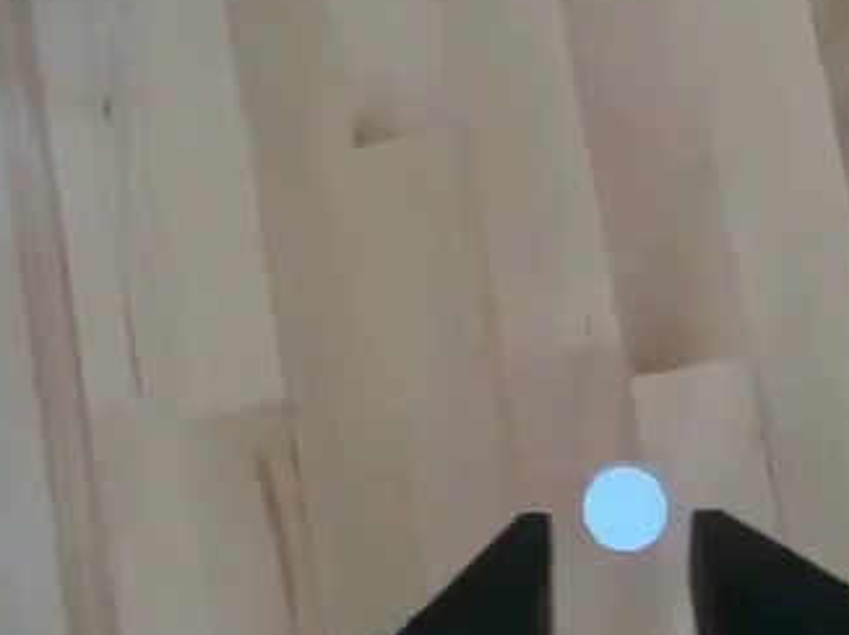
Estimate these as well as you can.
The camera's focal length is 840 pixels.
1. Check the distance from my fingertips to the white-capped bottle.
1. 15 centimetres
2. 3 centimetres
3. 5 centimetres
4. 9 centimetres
1. 15 centimetres
